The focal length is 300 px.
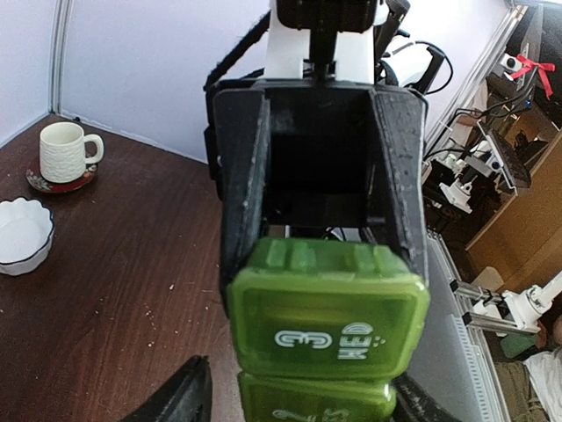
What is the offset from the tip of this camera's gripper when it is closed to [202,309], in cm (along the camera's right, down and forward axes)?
(-13.3, 8.2, 33.2)

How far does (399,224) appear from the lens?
73 mm

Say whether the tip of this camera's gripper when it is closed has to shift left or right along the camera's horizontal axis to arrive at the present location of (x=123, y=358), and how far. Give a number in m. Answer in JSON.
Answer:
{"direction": "left", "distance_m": 0.217}

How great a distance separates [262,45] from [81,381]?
0.694 m

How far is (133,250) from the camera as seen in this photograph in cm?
44.3

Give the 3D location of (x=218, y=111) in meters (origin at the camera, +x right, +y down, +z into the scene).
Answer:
(-0.024, -0.037, 0.096)

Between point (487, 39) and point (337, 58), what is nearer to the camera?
point (337, 58)

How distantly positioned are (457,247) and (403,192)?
3.219 meters

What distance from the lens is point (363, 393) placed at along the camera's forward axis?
2.42 inches

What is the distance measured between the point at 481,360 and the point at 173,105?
1.003m

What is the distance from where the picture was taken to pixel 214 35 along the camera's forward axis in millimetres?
567

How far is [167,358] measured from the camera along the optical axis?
34.3 cm

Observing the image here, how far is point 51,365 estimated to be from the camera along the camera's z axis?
0.258 meters

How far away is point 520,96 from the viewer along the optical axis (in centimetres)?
38.7

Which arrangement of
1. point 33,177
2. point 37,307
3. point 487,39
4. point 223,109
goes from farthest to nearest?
1. point 487,39
2. point 33,177
3. point 37,307
4. point 223,109

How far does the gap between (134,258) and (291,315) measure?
454 mm

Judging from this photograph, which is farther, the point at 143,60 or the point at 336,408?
the point at 143,60

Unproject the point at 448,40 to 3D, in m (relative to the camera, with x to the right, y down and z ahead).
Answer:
(0.373, -0.420, 0.535)

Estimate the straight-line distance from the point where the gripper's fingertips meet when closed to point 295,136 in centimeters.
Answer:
9.1

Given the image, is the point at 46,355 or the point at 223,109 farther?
the point at 46,355

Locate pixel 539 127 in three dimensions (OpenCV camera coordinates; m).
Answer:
(3.078, -1.140, 2.604)

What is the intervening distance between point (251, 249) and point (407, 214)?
0.136 ft

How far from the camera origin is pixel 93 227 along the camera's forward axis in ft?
1.430

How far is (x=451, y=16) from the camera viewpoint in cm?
49.8

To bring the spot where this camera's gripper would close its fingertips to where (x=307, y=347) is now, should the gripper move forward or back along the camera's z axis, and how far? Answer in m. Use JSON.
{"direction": "back", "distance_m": 0.035}

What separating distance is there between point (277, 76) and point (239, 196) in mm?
76

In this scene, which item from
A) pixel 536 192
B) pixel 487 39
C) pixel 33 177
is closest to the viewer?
pixel 33 177
